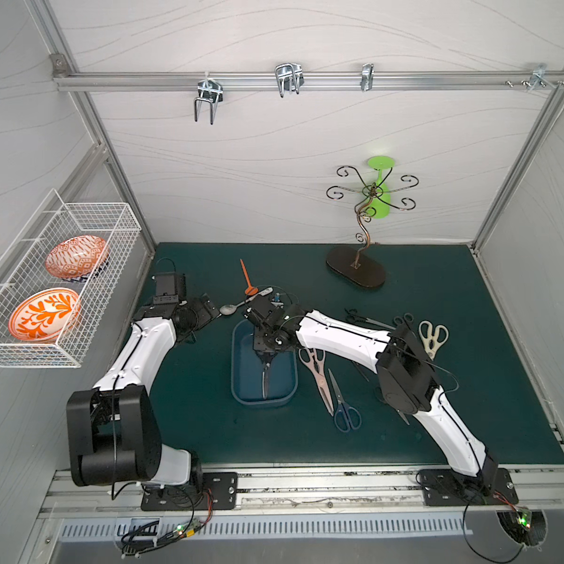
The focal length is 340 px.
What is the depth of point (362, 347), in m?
0.590
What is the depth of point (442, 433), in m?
0.612
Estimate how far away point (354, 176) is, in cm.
97.0
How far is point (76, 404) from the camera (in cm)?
43.1
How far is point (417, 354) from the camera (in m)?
0.577
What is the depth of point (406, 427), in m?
0.843
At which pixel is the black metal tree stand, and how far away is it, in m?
(361, 268), 1.151 m
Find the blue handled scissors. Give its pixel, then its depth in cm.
(347, 417), 84.9 cm
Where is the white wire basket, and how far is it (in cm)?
(44, 302), 64.6 cm
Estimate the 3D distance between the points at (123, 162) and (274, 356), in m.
0.714
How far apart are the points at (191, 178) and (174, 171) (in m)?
0.051
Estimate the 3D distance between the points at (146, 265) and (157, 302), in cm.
61.2
